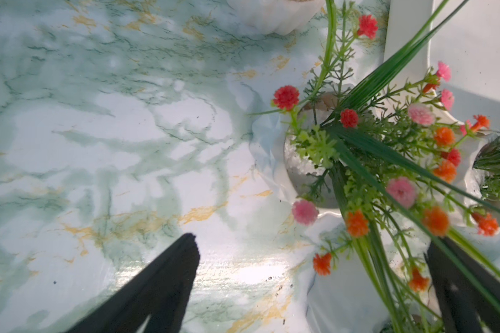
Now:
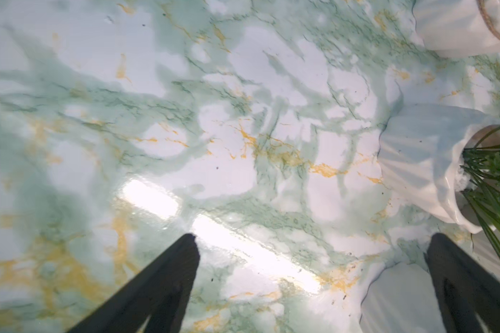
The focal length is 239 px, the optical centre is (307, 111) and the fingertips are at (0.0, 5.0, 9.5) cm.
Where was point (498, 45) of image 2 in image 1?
[303, 6]
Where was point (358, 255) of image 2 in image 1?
[280, 275]
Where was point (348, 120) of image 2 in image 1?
[203, 150]
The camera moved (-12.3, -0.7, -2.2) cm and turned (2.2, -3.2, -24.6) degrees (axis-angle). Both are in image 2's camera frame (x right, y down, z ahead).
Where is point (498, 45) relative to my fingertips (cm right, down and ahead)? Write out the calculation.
Match in image 1: (303, 6)
Lens distortion: small
With the camera's turn undone = (303, 6) rotated by (-2.2, 3.2, 24.6) degrees = (358, 26)
Parallax in x = 358 - 498 = -140 px
Pixels from centre = 358 - 307 = 51 px
Depth = (focal length * move right - pixels from centre * move ahead) / parallax = (239 * (-12.3) - 51 * (-2.2)) / (-140) = (-2939.7 - (-112.2)) / (-140) = -2827.5 / (-140) = 20.2 cm
Right of the camera ≈ 16.1 cm
Down from the camera ≈ -5.2 cm
From the fingertips = (right, down, depth) - fingertips = (16.1, -5.2, 20.2) - (0.0, 5.0, 9.5) = (16.1, -10.2, 10.7) cm
Is that point where the fingertips would close? no
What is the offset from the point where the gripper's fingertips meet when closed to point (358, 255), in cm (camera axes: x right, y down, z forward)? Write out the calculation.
Match in image 1: (280, 275)
Lens distortion: small
With the camera's turn undone = (280, 275) rotated by (-2.2, 3.2, 24.6) degrees = (224, 262)
Parallax in x = 224 - 358 = -134 px
Pixels from centre = 224 - 307 = -83 px
Depth = (focal length * move right - pixels from centre * move ahead) / parallax = (239 * (-12.3) - (-83) * (-2.2)) / (-134) = (-2939.7 - 182.6) / (-134) = -3122.3 / (-134) = 23.3 cm
Right of the camera ≈ 4.9 cm
Down from the camera ≈ 13.2 cm
From the fingertips = (right, down, depth) - fingertips = (4.9, 13.2, 23.3) - (0.0, 5.0, 9.5) = (4.9, 8.2, 13.8) cm
Is that point where the fingertips would close? no
